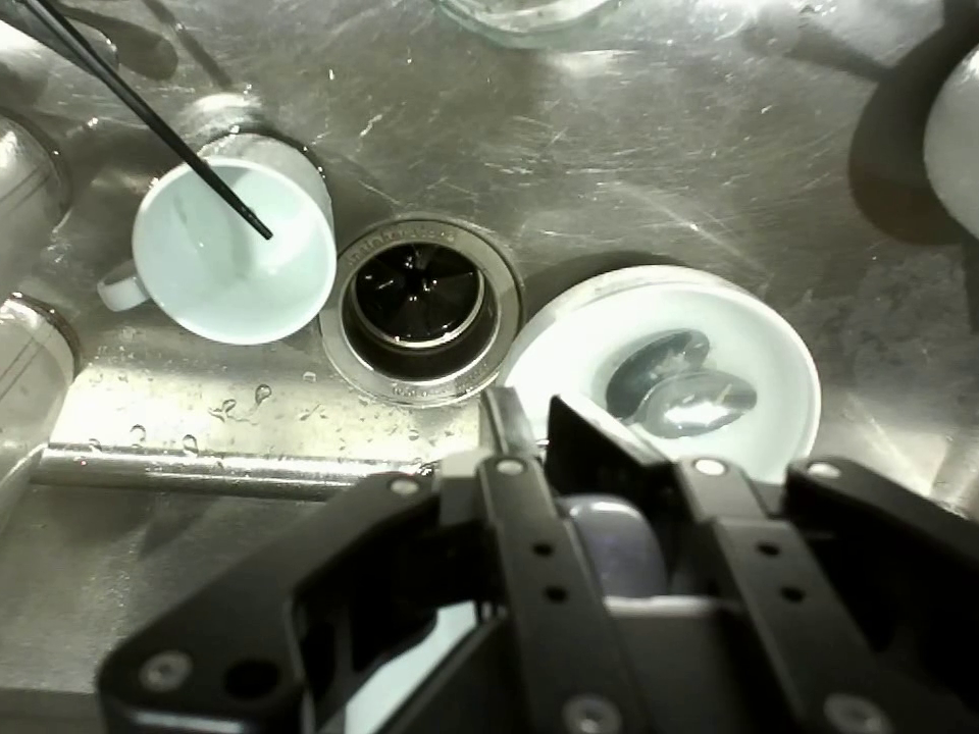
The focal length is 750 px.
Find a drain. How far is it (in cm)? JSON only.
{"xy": [422, 309], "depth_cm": 45.0}
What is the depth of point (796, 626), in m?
0.083
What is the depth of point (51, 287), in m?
0.411
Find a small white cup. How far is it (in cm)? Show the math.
Location: (241, 286)
Edges: (140, 208), (335, 267)
Span in the image = sqrt((335 - 140)**2 + (267 - 208)**2) = 204 px
True span ~ 8.6 cm
Distance = focal length * true span / span in the image = 750 * 8.6 / 204 = 31.6 cm
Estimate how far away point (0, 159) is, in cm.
31.3
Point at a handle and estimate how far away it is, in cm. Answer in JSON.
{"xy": [123, 294], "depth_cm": 34.1}
